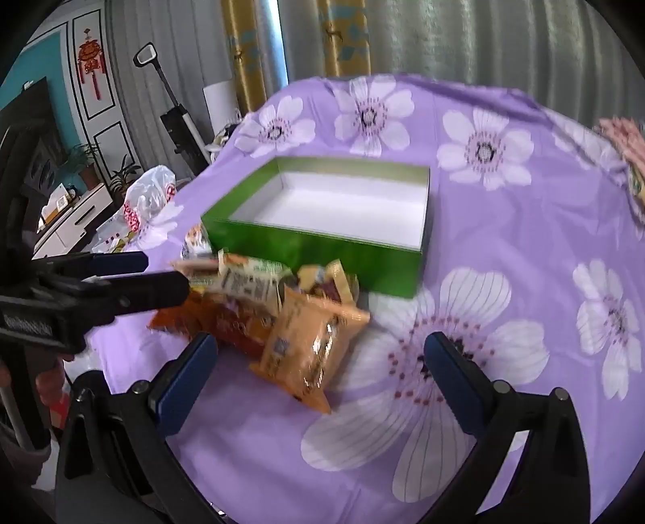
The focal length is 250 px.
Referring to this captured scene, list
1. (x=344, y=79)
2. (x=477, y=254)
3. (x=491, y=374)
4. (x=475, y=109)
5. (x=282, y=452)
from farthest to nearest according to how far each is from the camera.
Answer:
(x=344, y=79) → (x=475, y=109) → (x=477, y=254) → (x=491, y=374) → (x=282, y=452)

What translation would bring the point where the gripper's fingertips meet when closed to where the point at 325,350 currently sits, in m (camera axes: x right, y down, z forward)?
(0.000, 0.029, 0.050)

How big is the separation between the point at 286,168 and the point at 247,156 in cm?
26.8

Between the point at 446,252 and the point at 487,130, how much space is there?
0.375 meters

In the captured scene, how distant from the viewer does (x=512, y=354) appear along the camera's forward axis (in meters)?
0.182

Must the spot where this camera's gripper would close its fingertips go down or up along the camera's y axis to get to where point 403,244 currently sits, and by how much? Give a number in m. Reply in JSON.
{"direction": "up", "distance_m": 0.061}

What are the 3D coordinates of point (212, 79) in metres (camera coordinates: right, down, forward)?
(-0.646, -1.062, 1.029)

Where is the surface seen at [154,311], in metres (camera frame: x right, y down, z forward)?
(-0.224, 0.064, 0.268)

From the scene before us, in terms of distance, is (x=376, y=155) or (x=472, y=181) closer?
(x=472, y=181)

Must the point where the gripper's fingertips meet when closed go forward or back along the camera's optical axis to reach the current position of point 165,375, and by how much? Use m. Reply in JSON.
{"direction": "back", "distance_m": 0.062}

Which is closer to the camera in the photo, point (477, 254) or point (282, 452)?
point (282, 452)

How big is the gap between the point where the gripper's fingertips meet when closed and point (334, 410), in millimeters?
98

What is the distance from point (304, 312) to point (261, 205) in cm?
26.7

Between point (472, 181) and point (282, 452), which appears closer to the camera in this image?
point (282, 452)

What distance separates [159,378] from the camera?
6.5 centimetres

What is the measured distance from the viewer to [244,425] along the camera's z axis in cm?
17.2

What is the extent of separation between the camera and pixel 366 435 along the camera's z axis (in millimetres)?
158

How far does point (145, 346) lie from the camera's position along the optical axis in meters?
0.229

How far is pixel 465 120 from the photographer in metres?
0.432

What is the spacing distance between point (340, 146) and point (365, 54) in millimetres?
595

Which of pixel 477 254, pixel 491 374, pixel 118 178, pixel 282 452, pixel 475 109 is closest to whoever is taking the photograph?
pixel 282 452

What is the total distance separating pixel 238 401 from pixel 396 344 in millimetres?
155

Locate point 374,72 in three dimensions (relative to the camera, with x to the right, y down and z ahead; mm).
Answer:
(215, -816, 811)

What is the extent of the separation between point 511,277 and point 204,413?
37.1 centimetres

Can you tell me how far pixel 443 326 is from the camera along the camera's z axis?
8.71 inches

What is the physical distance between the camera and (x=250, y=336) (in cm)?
21.7

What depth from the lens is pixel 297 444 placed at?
15.8 centimetres
